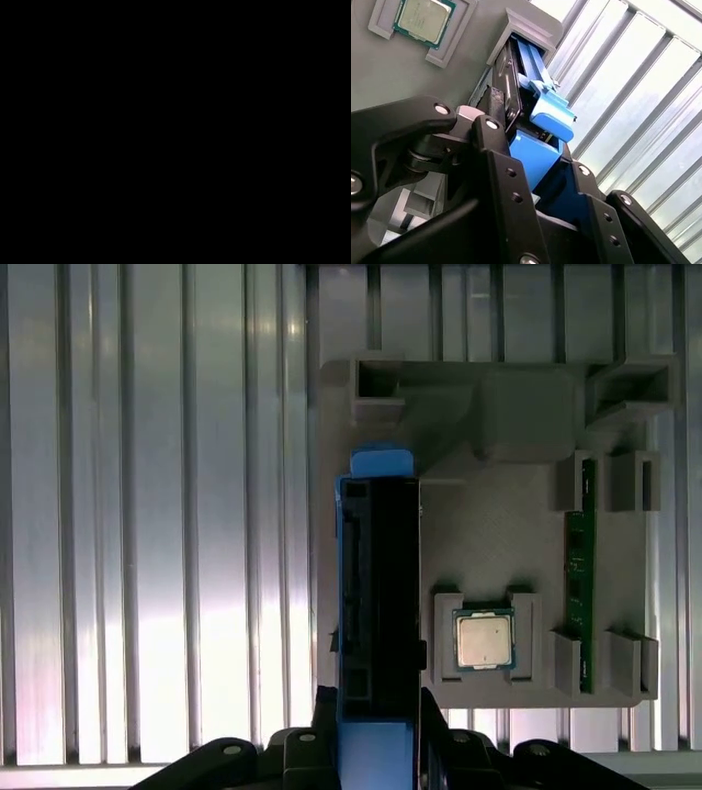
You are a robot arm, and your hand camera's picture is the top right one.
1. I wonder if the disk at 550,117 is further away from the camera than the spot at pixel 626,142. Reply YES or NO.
NO
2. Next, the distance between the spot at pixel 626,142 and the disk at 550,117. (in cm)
~20.1 centimetres
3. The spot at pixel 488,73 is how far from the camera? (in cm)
~25.1 centimetres
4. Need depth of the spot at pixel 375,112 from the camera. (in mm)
~89 millimetres
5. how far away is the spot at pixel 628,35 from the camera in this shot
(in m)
~0.262 metres
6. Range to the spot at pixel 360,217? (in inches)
~2.4 inches
